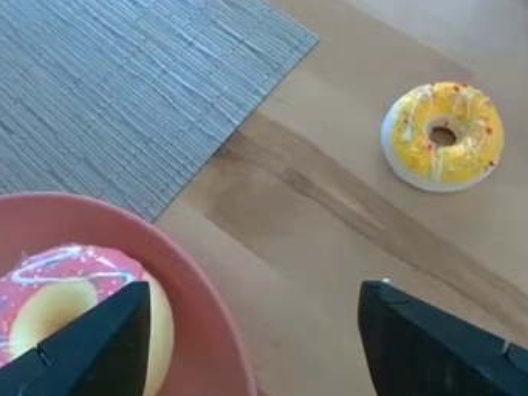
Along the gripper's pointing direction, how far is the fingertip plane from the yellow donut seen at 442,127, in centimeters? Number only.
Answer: 12.4
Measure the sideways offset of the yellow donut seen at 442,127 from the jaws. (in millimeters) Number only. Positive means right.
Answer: 86
